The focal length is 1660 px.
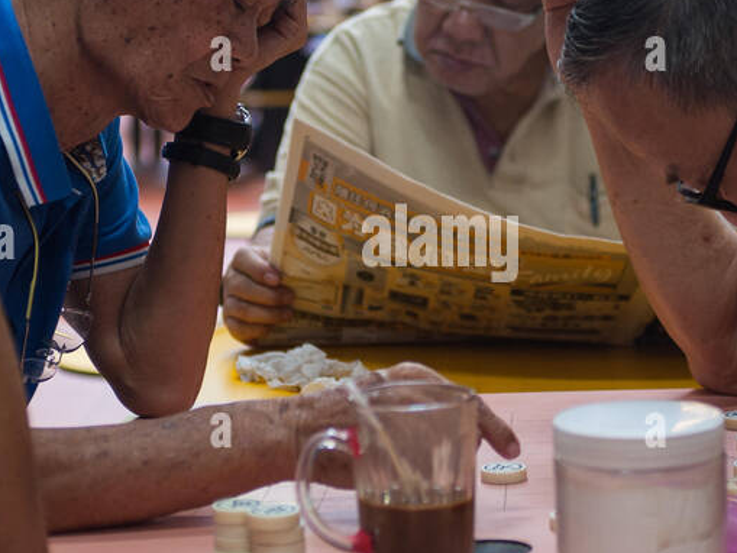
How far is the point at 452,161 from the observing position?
10.3 ft

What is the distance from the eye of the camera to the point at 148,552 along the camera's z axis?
1.56 m

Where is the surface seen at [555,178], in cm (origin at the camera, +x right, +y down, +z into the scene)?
(35, -19, 313)

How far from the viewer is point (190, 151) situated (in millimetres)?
2284

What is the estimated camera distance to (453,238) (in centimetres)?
239

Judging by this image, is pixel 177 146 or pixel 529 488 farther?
pixel 177 146

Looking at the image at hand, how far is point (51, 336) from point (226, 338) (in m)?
0.66

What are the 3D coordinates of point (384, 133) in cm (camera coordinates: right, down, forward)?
(3, -27, 315)

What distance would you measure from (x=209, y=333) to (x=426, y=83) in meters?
1.02

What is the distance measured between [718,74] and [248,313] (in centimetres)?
122

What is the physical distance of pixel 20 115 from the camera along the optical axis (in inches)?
76.5

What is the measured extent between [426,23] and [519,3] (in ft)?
0.60

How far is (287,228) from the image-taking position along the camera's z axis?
2.55 m

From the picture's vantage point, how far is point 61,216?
2.14 meters

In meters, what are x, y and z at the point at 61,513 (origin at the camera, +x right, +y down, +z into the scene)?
(-0.30, 0.23, 1.61)

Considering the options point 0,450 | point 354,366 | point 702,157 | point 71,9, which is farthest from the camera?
point 354,366

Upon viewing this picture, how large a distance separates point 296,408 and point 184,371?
0.66 meters

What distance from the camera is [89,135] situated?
6.88 feet

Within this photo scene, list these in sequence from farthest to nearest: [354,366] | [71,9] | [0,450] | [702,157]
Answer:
[354,366] → [71,9] → [702,157] → [0,450]

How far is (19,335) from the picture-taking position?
211 cm

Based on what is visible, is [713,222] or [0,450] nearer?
[0,450]

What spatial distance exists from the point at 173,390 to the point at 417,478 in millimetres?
943
